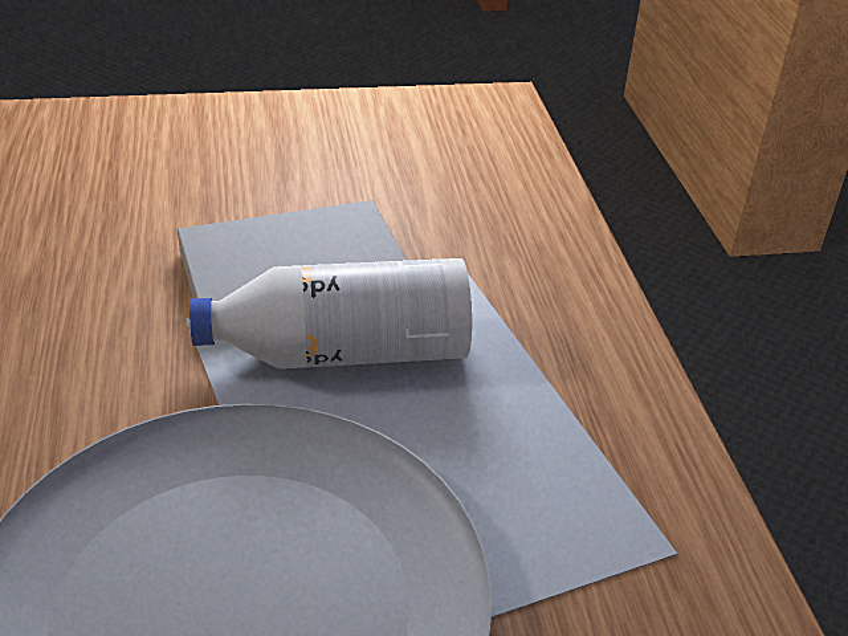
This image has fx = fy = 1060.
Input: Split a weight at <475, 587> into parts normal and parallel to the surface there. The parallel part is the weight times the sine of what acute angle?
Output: 32 degrees
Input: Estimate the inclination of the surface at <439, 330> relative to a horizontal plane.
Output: 76 degrees
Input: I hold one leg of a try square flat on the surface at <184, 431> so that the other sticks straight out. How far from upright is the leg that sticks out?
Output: 29 degrees
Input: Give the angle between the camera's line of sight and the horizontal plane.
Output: 39 degrees
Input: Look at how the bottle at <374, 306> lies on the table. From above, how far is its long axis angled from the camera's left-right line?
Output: 8 degrees
